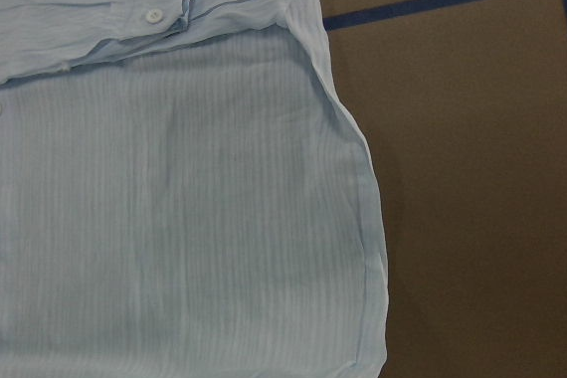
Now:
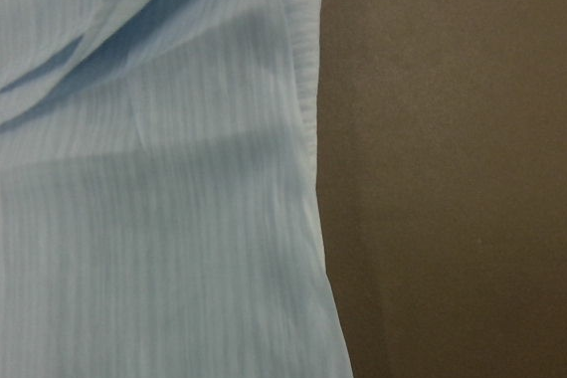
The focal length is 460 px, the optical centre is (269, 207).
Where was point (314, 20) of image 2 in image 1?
out of view
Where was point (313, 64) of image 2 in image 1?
out of view
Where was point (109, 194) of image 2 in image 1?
out of view
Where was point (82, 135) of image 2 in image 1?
out of view
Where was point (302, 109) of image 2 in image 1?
out of view
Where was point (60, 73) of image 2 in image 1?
out of view
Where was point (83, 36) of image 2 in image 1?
out of view
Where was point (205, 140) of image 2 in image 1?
out of view
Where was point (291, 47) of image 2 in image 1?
out of view
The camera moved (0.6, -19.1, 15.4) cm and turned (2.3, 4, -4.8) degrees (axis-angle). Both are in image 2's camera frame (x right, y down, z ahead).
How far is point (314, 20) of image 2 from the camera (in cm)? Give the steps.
Same point in image 1: out of view, so can't triangulate
Depth by eye: about 18.2 cm
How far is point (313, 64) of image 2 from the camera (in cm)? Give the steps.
Same point in image 1: out of view, so can't triangulate
Depth by eye: about 18.1 cm
